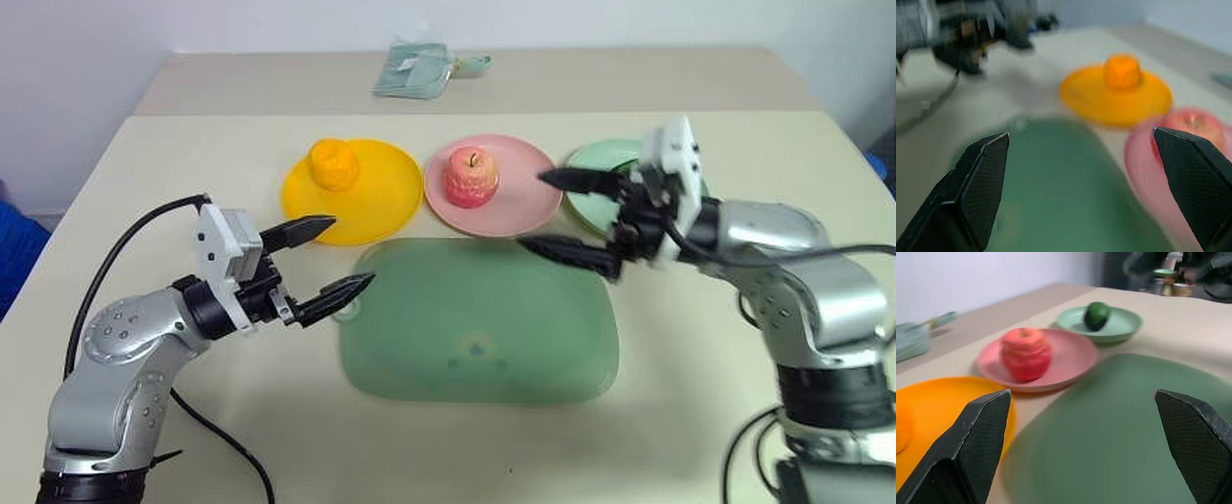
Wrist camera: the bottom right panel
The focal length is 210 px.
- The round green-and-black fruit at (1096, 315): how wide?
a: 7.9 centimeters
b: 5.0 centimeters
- b
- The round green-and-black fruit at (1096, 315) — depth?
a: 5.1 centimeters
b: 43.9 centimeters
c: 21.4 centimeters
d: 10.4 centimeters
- b
